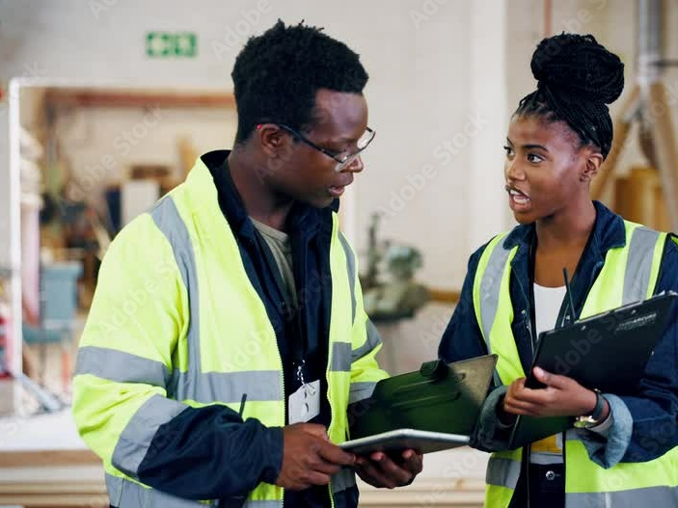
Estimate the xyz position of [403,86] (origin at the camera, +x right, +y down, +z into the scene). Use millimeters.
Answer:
(444, -1153, 6600)

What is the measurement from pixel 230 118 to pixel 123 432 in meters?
10.7

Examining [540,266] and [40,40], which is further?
[40,40]

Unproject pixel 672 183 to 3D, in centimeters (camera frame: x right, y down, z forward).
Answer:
(183, -39, 521)

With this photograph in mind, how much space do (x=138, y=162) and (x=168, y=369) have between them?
10.3 m

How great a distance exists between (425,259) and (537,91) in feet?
16.1

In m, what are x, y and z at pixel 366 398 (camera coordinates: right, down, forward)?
(0.05, 0.27, 1.80)

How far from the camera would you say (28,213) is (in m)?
8.29

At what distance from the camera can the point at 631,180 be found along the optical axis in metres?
6.23

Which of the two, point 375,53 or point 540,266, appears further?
point 375,53

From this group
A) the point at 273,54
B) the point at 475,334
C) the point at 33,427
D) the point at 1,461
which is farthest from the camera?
the point at 33,427

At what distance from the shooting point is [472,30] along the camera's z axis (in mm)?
6501

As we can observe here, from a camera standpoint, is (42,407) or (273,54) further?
(42,407)

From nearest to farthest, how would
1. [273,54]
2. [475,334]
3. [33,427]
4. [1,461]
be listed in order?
[273,54] < [475,334] < [1,461] < [33,427]

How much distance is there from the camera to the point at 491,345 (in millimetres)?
1829

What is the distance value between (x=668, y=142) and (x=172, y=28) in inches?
131

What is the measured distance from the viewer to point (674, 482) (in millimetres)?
1727

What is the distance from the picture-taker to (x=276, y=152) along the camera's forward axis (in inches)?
63.8

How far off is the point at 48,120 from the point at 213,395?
10.2m

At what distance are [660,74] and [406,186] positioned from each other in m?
1.89

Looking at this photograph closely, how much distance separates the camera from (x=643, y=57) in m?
5.48

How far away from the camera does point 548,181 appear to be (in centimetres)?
177

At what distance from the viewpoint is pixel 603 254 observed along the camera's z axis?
1765 mm
